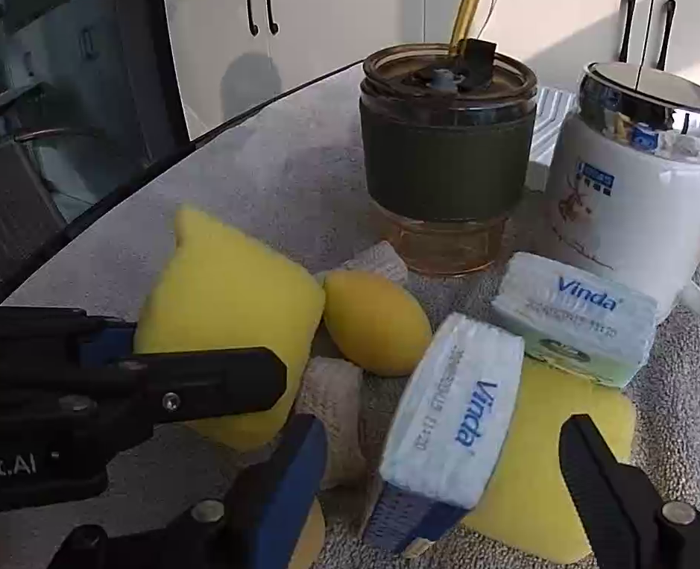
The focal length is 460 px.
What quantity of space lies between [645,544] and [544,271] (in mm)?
96

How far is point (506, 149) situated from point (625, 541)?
0.569 ft

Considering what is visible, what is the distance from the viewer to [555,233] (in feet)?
0.663

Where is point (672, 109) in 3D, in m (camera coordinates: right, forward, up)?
(0.119, 0.133, 0.070)

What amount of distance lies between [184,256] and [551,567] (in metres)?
0.164

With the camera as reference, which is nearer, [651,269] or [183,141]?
[651,269]

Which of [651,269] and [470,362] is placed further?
[651,269]

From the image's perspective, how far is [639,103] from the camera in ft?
0.463

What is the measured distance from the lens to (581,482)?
0.089 metres

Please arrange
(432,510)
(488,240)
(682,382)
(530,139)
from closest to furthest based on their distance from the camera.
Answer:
(432,510), (682,382), (530,139), (488,240)

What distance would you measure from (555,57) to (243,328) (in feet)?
2.364

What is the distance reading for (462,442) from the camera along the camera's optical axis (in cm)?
9.3

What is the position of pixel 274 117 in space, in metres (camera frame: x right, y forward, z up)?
(-0.089, 0.482, 0.184)

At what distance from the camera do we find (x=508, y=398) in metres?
0.102

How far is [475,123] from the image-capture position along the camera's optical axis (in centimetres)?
18.3

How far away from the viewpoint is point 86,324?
146mm

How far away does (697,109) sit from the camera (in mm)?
131

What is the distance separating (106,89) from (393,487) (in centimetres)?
154.9

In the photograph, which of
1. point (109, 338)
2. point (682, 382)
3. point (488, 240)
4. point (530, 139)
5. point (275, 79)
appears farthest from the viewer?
point (275, 79)

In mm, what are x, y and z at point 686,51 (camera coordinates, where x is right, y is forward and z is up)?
(489, 491, 373)

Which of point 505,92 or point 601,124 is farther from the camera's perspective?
point 505,92

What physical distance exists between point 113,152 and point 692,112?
162.6 cm

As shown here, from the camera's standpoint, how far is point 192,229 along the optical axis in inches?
5.86
